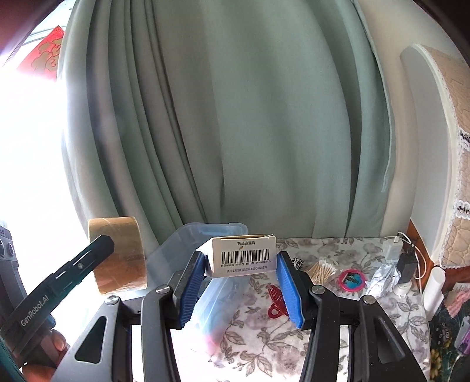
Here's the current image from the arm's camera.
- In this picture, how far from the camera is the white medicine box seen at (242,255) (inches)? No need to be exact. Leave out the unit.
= 4
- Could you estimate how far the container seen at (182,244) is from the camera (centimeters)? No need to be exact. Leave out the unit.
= 48
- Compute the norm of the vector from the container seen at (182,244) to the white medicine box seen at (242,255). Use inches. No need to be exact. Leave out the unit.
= 16
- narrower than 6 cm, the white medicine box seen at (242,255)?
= yes
